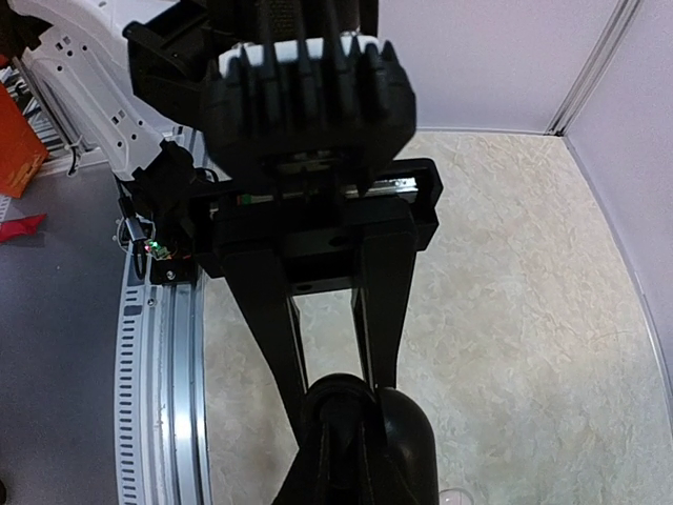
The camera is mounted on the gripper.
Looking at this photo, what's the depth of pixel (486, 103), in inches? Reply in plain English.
Relative to the camera, pixel (486, 103) sits at a depth of 24.7 inches.

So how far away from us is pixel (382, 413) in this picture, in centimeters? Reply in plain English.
Pixel (382, 413) appears at a camera distance of 8.4 centimeters.

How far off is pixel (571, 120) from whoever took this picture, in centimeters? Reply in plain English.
The camera is separated from pixel (571, 120) by 64.1 centimeters.

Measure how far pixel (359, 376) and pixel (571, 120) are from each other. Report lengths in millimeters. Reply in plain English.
The direct distance between pixel (359, 376) and pixel (571, 120) works out to 696 millimeters.

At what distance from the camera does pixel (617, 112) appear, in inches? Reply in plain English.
The camera sees pixel (617, 112) at a depth of 19.9 inches.

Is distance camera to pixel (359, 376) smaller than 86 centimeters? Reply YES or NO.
YES

